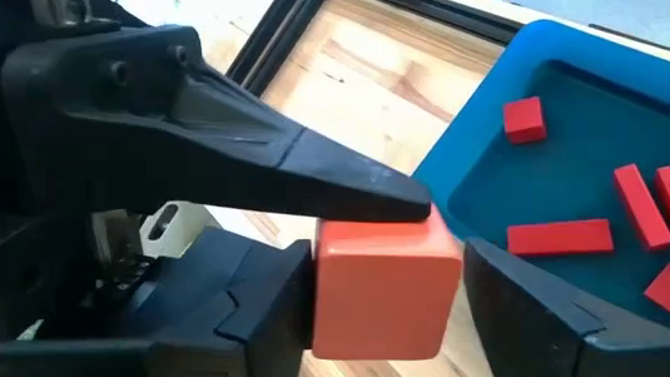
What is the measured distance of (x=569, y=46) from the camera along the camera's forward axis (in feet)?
1.083

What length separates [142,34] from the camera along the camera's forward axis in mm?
104

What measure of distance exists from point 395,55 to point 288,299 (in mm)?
447

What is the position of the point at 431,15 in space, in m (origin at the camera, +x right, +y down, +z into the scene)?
(0.111, -0.199, 0.461)

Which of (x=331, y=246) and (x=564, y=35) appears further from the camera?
(x=564, y=35)

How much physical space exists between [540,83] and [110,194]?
385 mm

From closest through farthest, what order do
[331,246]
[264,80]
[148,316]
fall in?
1. [331,246]
2. [148,316]
3. [264,80]

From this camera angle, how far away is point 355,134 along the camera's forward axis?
0.480 m

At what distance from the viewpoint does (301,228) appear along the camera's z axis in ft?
1.588

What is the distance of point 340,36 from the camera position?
538 millimetres

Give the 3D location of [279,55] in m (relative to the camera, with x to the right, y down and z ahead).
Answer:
(-0.078, -0.189, 0.580)

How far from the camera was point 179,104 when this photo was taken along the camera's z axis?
11.0 centimetres

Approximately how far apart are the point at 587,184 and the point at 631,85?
0.283 ft

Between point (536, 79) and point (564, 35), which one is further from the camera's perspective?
point (536, 79)

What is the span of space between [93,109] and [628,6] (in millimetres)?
1531

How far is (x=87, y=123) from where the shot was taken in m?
0.091

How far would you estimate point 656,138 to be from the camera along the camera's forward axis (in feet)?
1.024

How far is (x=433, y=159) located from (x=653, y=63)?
172 mm

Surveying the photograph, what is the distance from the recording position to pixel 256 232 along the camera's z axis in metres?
0.517

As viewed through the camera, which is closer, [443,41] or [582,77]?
[582,77]

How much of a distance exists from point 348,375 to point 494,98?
298mm

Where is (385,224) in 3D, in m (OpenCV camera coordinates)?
(0.012, 0.009, 0.098)

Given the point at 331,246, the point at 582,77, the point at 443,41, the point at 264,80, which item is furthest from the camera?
the point at 264,80
